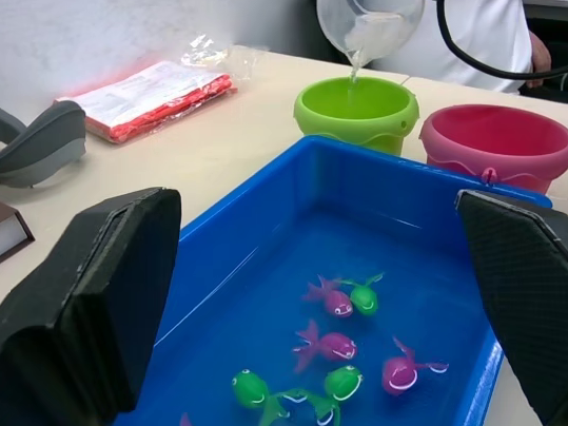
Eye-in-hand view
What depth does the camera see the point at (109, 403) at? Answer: Depth: 66 millimeters.
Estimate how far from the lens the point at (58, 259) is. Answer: It's about 62 millimeters away.
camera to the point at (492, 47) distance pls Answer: 828 millimeters.
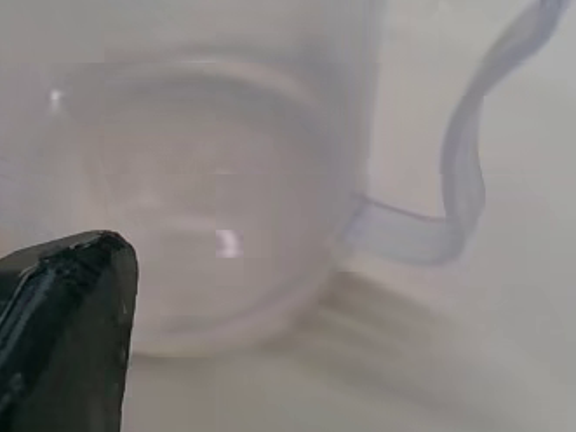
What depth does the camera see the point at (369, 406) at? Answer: Depth: 137 millimeters.
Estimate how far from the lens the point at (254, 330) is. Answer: It's about 148 millimeters away.
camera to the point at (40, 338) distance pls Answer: 65 millimeters.
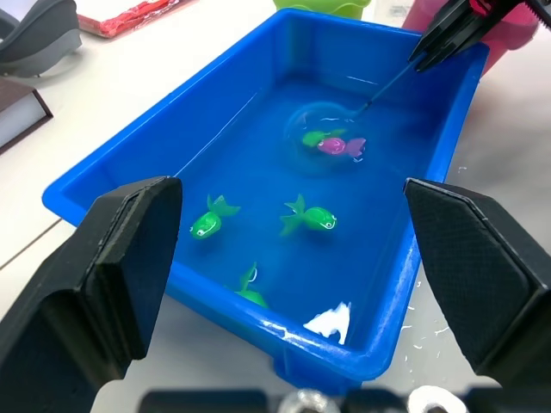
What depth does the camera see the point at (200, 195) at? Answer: Depth: 250 millimeters.
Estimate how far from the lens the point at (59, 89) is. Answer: It's about 396 millimeters away.
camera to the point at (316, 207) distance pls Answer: 222 millimeters.
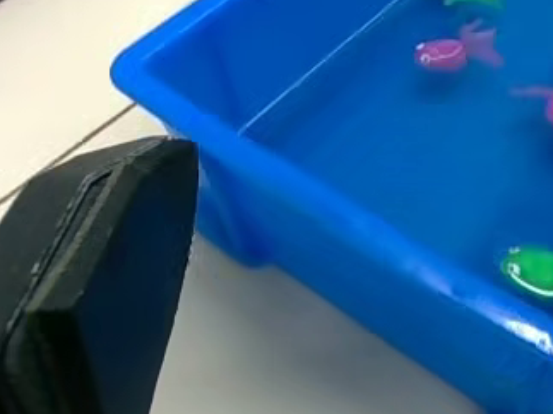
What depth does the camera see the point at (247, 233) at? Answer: Depth: 228 millimeters.
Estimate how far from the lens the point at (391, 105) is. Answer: It's about 266 millimeters away.
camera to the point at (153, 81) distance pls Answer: 210 millimeters.
